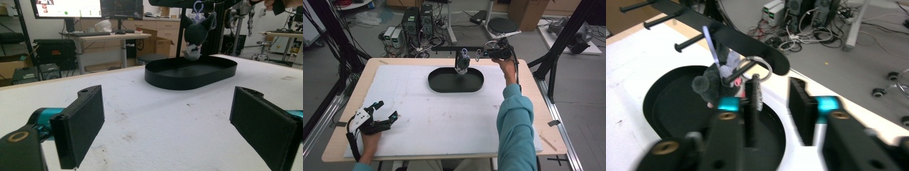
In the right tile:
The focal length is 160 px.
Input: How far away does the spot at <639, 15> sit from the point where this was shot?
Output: 155.3 cm
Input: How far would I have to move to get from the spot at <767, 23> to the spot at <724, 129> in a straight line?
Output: 175.5 cm
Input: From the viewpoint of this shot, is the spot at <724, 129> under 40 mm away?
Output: no
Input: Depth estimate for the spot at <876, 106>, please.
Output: 102.3 cm
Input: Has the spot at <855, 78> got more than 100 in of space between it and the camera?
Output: no
